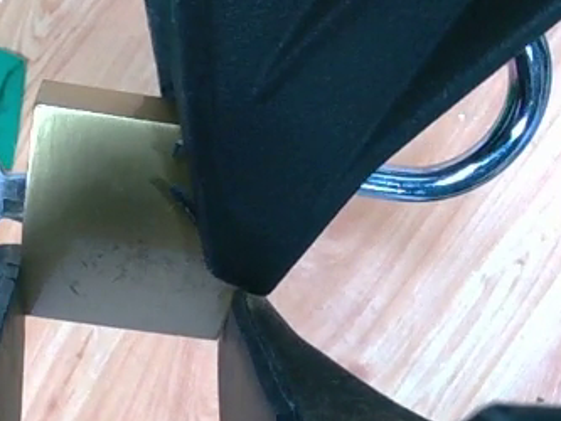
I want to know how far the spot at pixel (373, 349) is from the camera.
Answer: 39.2 cm
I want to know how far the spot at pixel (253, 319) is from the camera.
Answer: 11.5 cm
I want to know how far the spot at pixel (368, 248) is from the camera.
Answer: 38.9 cm
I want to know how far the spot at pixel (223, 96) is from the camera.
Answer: 9.7 cm
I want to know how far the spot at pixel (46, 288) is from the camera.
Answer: 12.4 cm
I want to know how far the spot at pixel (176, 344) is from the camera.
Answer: 41.3 cm
